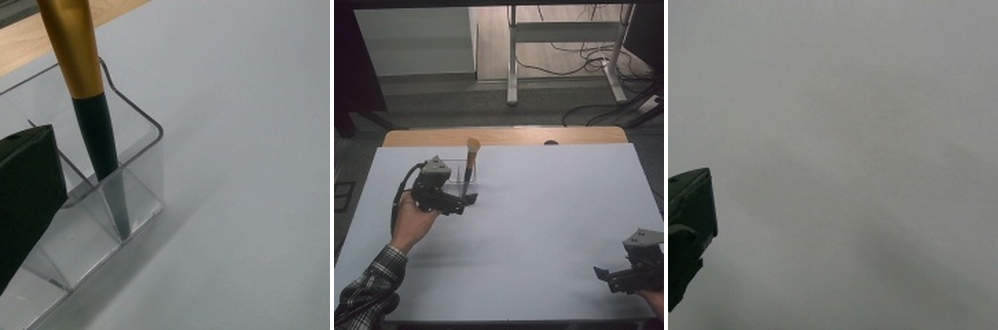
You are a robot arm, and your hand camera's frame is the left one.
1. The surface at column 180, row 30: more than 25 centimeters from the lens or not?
Yes.
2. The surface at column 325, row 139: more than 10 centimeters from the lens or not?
Yes.
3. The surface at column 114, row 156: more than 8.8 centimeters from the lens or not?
Yes.
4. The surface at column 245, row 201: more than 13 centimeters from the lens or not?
Yes.
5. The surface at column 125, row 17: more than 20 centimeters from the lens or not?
Yes.
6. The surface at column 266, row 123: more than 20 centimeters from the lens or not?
Yes.
